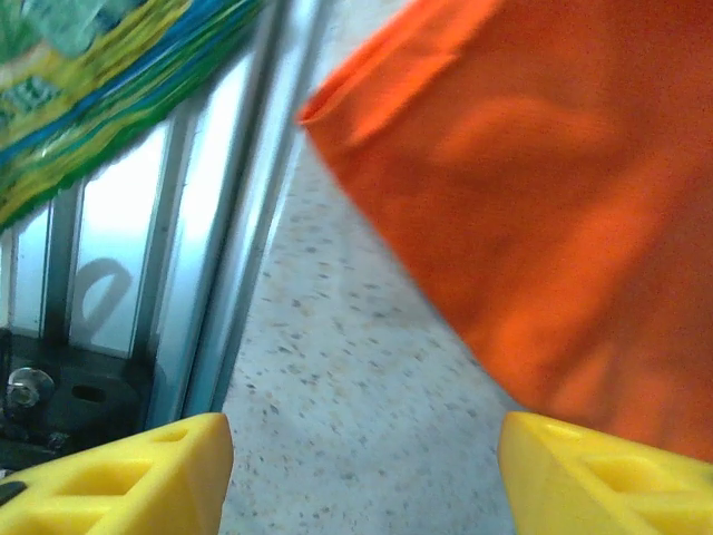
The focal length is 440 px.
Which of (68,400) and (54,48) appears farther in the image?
(68,400)

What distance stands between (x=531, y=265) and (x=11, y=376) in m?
0.18

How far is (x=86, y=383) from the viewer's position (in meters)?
0.15

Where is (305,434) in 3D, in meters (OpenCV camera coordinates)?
(-0.021, 0.065, 0.173)

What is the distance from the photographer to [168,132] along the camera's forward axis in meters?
0.12

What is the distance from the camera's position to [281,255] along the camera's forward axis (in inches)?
5.60

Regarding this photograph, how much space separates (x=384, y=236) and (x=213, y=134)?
0.196 feet

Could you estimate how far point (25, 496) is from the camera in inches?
2.37

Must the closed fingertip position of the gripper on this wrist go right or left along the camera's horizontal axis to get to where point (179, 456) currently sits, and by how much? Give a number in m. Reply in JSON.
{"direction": "left", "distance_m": 0.031}

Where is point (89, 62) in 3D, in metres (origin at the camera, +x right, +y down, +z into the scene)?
(-0.060, -0.046, 0.096)

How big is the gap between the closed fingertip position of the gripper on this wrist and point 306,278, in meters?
0.07

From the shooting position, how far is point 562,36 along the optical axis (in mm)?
120

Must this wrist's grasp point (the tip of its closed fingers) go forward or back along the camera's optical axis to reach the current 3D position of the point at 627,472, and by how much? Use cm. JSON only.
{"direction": "back", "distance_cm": 2.2}

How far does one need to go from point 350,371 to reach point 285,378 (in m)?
0.02

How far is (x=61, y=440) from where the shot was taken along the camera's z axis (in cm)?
16.2

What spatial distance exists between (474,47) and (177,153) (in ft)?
0.29

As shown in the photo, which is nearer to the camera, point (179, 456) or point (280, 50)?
point (179, 456)

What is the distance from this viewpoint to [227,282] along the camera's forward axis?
14.6 cm

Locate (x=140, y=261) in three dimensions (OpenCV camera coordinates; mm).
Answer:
(-70, -3, 141)

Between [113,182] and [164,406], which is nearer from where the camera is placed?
[113,182]

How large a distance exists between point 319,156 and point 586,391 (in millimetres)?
135

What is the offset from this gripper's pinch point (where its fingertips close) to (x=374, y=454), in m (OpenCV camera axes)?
(0.006, 0.041, 0.087)

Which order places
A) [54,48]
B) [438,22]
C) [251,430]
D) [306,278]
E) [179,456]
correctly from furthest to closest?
[251,430] > [306,278] > [438,22] > [54,48] > [179,456]

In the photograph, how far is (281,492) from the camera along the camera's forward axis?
0.609 feet

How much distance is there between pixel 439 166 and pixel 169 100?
0.254ft

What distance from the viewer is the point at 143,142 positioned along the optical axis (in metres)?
0.12

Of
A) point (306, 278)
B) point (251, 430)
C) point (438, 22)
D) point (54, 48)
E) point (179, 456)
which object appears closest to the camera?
point (179, 456)
